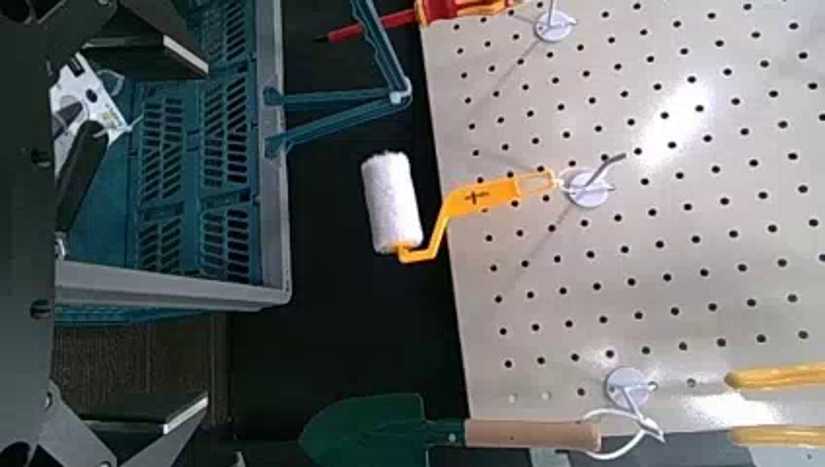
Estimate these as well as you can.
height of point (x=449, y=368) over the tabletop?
approx. 0.0in
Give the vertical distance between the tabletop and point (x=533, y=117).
approx. 0.6in
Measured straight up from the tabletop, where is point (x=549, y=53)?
approx. 0.6in
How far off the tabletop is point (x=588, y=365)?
approx. 0.6in
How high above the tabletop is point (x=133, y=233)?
approx. 5.1in
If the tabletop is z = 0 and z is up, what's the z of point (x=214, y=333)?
approx. 0.9in
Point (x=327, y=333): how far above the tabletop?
approx. 0.0in
